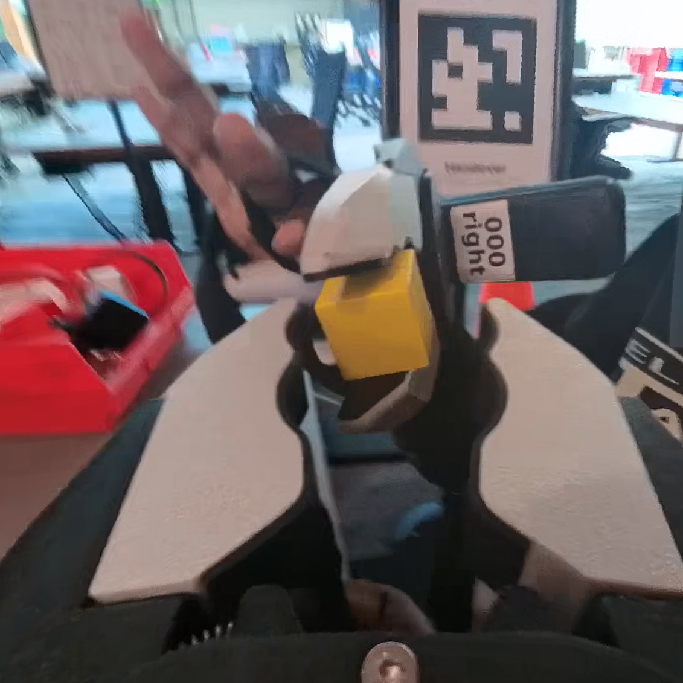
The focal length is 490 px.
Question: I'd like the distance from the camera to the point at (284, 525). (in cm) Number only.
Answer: 7.0

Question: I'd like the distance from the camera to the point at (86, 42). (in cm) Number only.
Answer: 126.7

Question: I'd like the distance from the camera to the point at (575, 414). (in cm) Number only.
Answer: 8.2

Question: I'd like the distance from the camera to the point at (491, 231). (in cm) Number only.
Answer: 22.9

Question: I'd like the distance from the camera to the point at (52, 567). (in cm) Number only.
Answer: 6.8

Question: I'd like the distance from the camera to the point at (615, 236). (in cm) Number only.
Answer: 19.7

